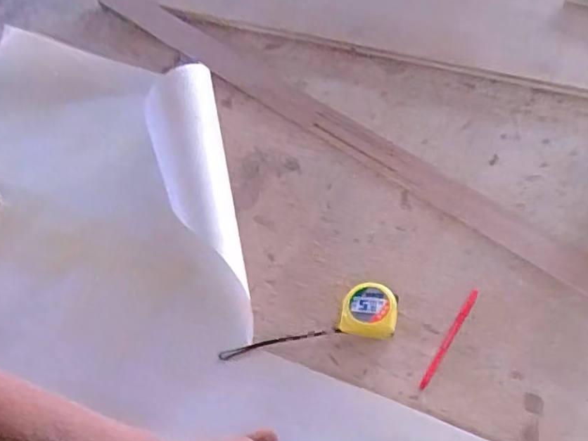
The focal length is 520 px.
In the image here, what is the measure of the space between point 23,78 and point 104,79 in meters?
0.187

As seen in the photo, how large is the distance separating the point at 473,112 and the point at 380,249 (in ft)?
0.989

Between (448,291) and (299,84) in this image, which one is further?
(299,84)

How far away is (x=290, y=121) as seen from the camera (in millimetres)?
897

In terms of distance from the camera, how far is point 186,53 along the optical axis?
106.8 centimetres

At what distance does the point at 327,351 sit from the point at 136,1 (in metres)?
0.863

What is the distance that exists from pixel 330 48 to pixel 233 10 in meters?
0.441

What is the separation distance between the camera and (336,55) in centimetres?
96.6

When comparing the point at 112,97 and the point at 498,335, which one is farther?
the point at 112,97

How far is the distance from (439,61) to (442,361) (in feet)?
1.806

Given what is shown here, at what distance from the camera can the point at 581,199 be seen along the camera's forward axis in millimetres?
684

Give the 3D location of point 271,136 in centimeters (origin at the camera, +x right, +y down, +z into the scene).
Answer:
(-2.7, -12.9, 88.8)

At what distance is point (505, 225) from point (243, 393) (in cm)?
40.1

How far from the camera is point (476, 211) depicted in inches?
27.39

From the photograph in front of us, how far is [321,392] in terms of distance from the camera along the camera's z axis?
58.3 cm

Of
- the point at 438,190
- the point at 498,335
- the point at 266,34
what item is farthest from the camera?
the point at 266,34

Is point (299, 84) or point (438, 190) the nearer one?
point (438, 190)

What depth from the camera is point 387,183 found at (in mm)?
769

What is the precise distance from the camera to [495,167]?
0.742 metres

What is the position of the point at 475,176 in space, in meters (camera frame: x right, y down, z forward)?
(0.263, -0.064, 0.735)

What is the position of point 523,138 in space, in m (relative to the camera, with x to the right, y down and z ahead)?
(0.347, -0.125, 0.765)

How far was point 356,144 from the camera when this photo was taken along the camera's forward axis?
83.0cm

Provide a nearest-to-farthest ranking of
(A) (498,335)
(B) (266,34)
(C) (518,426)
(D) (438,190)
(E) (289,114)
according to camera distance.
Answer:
(C) (518,426)
(A) (498,335)
(D) (438,190)
(E) (289,114)
(B) (266,34)
